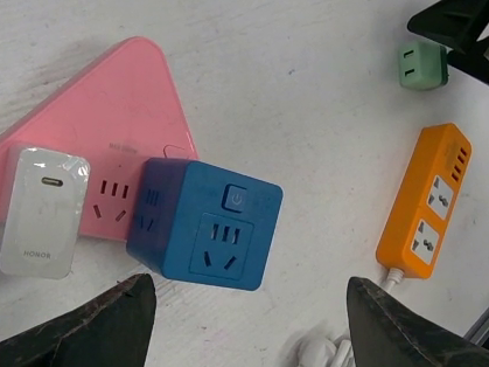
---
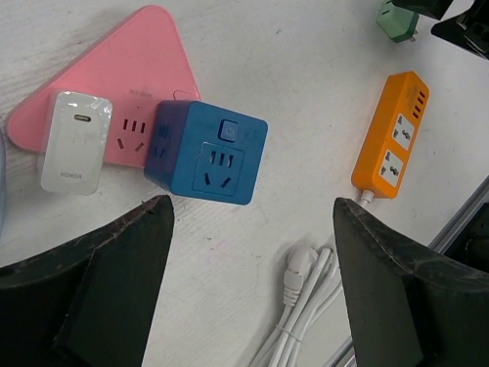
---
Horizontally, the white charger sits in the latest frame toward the left.
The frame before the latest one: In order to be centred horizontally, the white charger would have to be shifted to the right.
